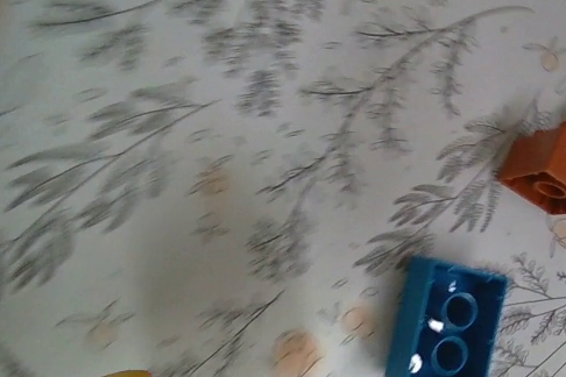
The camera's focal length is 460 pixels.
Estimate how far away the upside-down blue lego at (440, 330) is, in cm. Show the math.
Real size ≈ 3.6 cm
Edge pixels: (396, 321), (494, 341)
Size in the image = √((494 − 396)² + (341 − 321)²) = 100 px
Depth = focal length × real size ÷ size in the image = 460 × 3.6 ÷ 100 = 16.6 cm
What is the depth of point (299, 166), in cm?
16.9
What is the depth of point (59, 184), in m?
0.149
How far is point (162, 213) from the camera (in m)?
0.157
